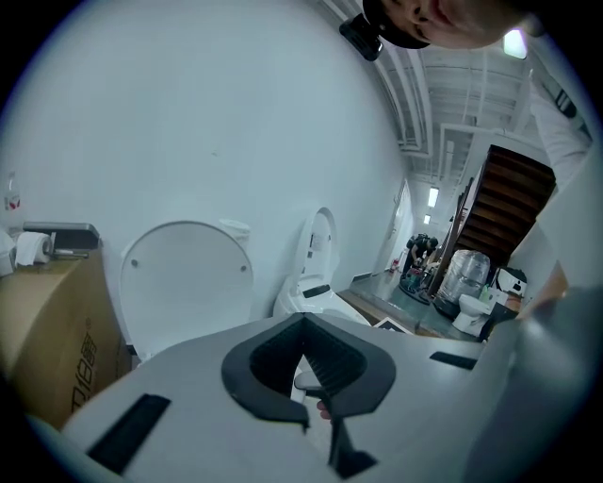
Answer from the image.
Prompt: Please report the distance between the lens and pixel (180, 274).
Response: roughly 27.5cm

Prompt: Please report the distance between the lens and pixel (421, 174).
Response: roughly 242.2cm

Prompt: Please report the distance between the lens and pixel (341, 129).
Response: roughly 88.0cm

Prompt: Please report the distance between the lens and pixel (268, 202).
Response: roughly 71.0cm

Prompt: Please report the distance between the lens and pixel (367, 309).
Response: roughly 144.5cm

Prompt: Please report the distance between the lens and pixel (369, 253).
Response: roughly 208.3cm

